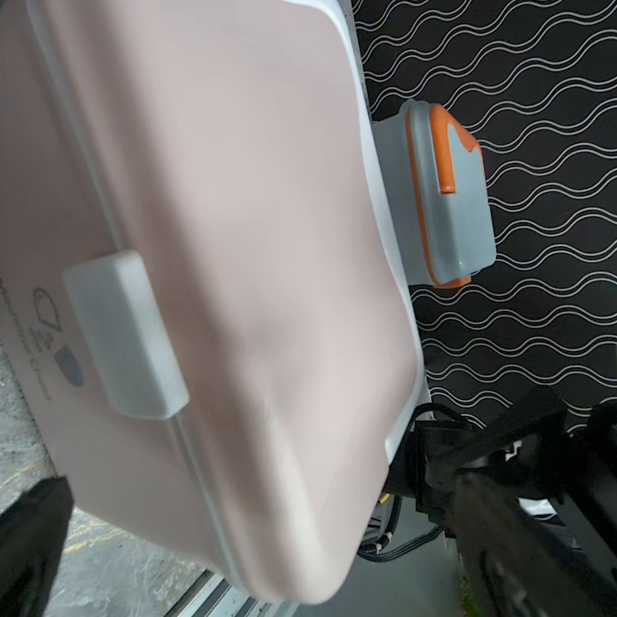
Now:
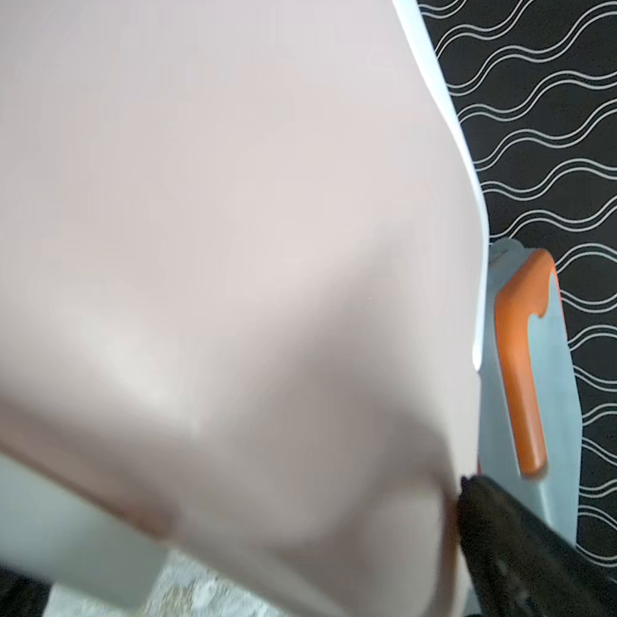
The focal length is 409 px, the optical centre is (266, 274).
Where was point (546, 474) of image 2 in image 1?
[453, 197]
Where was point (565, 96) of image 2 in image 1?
[495, 59]
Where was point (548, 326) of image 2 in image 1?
[466, 157]
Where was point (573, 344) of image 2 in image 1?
[500, 237]
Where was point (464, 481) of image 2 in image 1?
on the gripper
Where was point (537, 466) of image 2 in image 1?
[448, 192]
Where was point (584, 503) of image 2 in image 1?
[508, 361]
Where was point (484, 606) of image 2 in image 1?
on the gripper
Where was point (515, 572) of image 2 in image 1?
on the gripper
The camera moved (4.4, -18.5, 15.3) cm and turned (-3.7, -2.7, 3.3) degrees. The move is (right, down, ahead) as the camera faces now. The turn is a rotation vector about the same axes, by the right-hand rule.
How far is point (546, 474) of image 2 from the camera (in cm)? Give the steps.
In image 1: (453, 197)
Lens distortion: small, but non-square pixels can throw off triangulation
Depth ≈ 19.4 cm
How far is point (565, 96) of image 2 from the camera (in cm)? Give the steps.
In image 1: (495, 59)
Lens distortion: small, but non-square pixels can throw off triangulation
Depth ≈ 40.8 cm
